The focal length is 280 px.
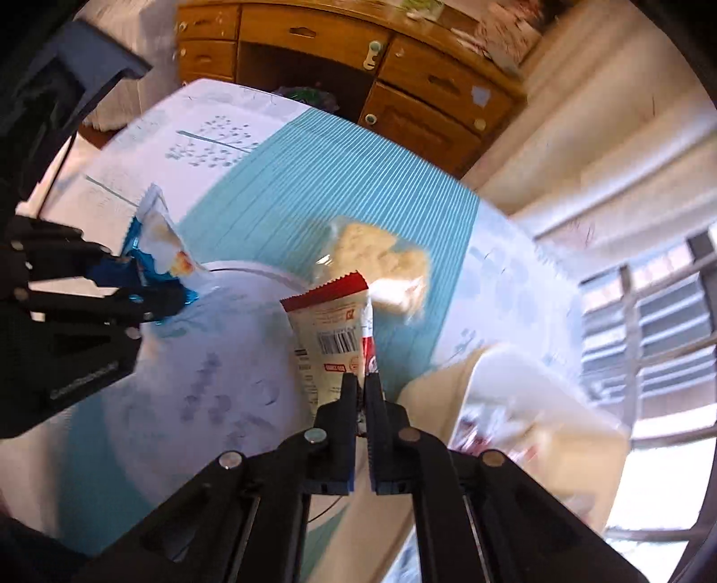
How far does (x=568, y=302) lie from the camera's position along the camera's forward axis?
11.47 inches

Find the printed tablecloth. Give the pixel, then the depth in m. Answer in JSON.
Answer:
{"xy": [341, 197], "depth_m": 0.231}

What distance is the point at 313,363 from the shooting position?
0.152 meters

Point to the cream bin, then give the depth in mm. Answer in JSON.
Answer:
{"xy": [529, 404], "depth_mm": 171}

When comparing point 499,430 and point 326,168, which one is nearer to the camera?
point 499,430

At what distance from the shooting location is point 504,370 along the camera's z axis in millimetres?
134

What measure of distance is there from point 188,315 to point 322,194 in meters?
0.151

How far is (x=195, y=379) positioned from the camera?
0.156 m

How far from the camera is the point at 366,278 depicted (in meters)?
0.177

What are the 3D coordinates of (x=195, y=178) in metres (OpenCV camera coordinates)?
(-0.151, -0.120, 0.198)

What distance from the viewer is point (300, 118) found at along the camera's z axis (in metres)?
0.254

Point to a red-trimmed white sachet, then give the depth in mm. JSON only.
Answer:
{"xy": [332, 328], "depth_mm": 138}

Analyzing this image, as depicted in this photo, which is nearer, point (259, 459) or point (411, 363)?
point (259, 459)

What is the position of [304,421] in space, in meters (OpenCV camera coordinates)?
(-0.036, 0.075, 0.168)

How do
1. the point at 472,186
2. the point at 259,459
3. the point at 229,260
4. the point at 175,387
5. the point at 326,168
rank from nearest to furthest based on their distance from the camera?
the point at 259,459, the point at 175,387, the point at 229,260, the point at 326,168, the point at 472,186

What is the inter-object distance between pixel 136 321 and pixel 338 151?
0.794 ft

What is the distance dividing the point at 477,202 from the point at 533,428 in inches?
10.03

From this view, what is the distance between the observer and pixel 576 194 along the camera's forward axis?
0.205m

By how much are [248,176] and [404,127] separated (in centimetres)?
62.8

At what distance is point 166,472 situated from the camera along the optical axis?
0.420 feet
